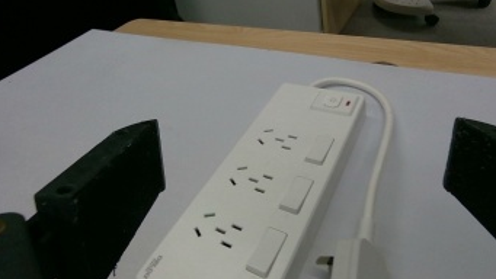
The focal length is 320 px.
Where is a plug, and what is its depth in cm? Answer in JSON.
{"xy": [357, 265], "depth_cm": 16.5}
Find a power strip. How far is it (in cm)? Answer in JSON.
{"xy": [239, 239], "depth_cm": 20.0}
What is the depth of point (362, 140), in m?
0.280
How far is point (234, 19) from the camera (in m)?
1.650
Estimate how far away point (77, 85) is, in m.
0.449
